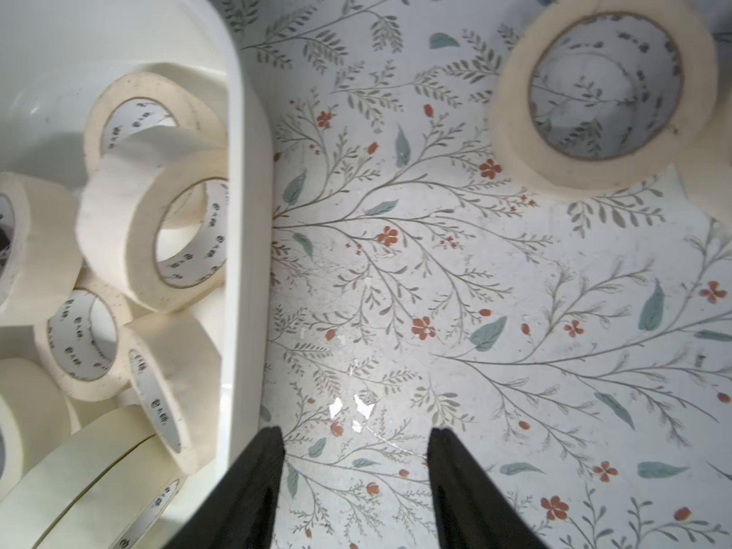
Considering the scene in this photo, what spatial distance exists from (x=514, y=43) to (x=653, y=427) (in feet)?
0.920

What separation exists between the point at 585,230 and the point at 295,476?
312 mm

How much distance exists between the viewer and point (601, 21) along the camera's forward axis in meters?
0.197

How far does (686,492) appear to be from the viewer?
0.230 meters

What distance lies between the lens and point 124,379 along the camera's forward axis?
0.880 ft

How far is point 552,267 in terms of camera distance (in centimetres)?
23.5

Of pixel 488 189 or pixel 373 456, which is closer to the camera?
pixel 488 189

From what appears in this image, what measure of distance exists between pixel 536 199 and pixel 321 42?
21.0 cm

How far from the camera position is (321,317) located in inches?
10.70

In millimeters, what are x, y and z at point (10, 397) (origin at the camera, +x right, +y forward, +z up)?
(-299, 251, -97)

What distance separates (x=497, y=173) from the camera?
0.781 ft

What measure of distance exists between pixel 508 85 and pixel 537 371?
193 millimetres

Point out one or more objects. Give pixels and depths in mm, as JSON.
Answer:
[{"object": "counter", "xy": [454, 286], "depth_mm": 249}]

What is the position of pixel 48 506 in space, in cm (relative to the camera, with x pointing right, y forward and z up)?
(-21.3, 20.3, -14.6)

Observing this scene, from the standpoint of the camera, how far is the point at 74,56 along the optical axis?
0.289 meters

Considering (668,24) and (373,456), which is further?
(373,456)

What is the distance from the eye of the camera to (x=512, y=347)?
24.5 centimetres

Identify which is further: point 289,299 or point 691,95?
point 289,299
